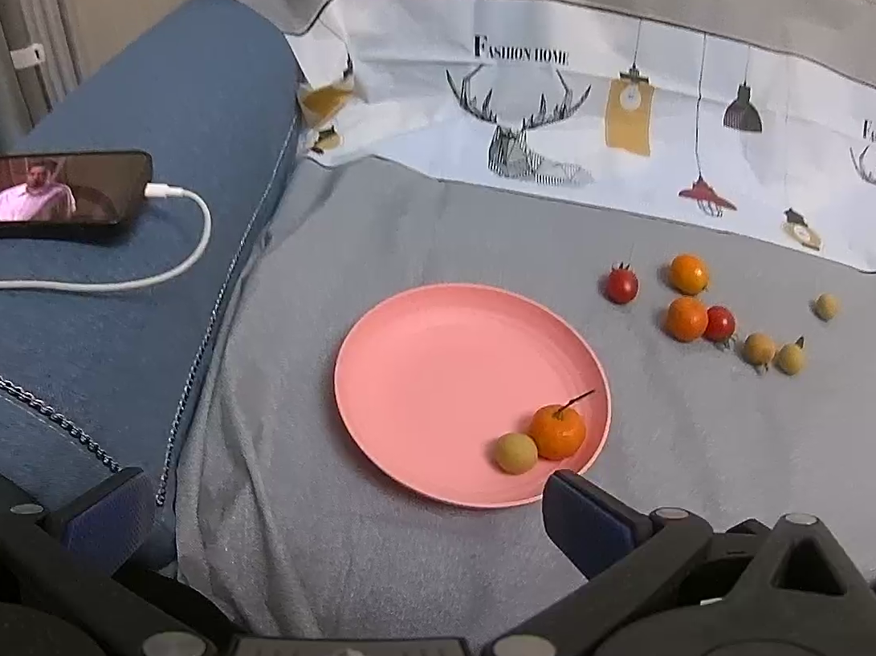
Query: What's the minimum gripper opening that fits around the pink plate? A rough figure will do.
Result: 199 millimetres
